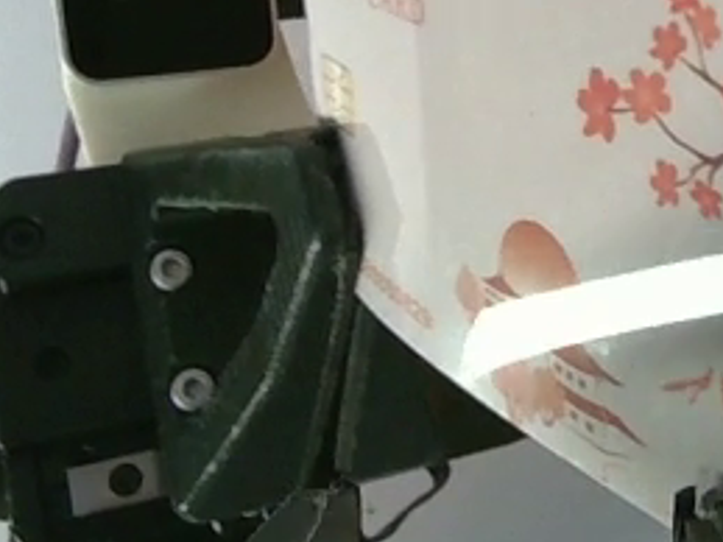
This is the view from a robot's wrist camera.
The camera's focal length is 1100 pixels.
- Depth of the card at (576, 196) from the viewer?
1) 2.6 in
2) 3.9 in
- 2
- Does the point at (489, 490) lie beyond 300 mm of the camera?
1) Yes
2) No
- 1
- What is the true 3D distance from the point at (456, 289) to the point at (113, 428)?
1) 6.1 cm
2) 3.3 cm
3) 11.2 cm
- 3
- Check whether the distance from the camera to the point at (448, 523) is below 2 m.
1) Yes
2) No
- 1
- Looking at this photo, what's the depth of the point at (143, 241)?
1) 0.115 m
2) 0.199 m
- 2
